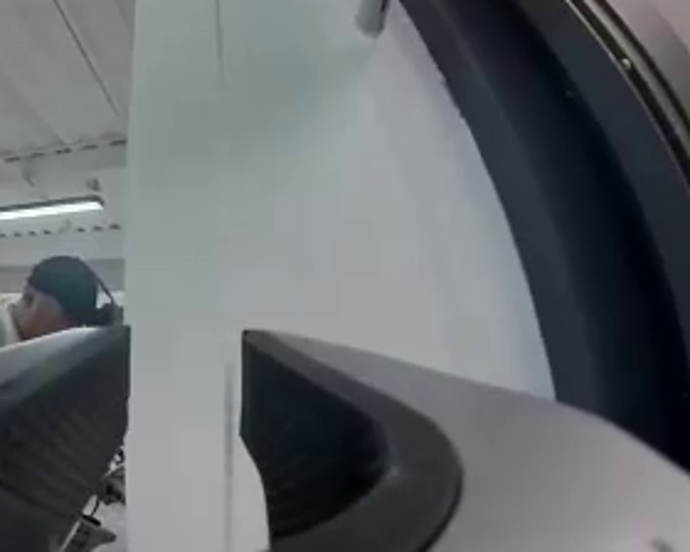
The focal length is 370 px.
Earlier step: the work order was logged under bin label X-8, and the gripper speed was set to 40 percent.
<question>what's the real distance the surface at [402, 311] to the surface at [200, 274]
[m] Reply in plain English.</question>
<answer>I'd say 0.113 m.</answer>
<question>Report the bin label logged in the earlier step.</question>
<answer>X-8</answer>
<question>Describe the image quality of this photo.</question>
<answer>The image is soft and slightly blurry, with muted, greyish colours.</answer>
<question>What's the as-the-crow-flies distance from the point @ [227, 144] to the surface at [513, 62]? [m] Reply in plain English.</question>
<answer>Around 0.194 m, point to point.</answer>
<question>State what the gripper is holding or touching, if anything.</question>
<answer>A pale, flat panel or strip passes between the gripper's fingers, but it's unclear whether they are touching it.</answer>
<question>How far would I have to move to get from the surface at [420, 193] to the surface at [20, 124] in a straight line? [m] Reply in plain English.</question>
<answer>2.771 m or so.</answer>
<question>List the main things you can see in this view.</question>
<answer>A large pale sheet or panel, two dark-edged gripper fingers, a curved dark rim, a person in a dark cap and a ceiling light.</answer>
